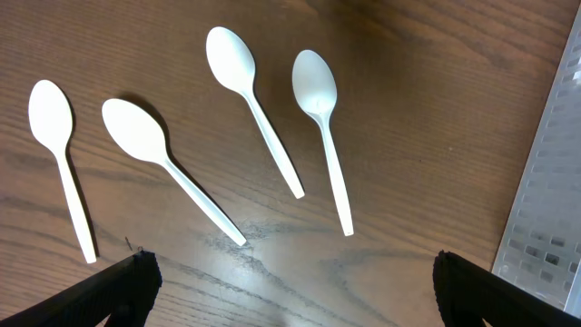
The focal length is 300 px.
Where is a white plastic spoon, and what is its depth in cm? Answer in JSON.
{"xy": [133, 128], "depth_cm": 25.7}
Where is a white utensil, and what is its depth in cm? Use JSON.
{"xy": [231, 59], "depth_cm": 25.8}
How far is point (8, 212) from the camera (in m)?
0.265
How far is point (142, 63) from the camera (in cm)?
26.1
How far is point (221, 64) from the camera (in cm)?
25.8
